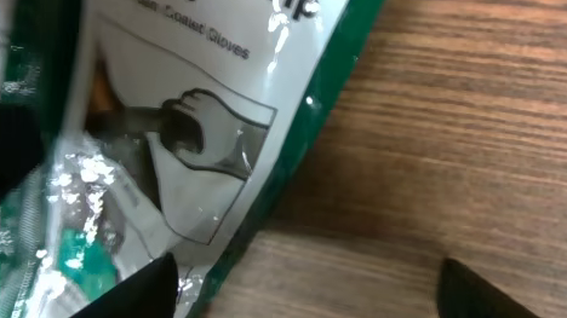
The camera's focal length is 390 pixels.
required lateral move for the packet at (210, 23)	left
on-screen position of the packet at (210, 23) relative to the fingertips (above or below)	above
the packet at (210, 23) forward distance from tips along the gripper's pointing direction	1.8 cm
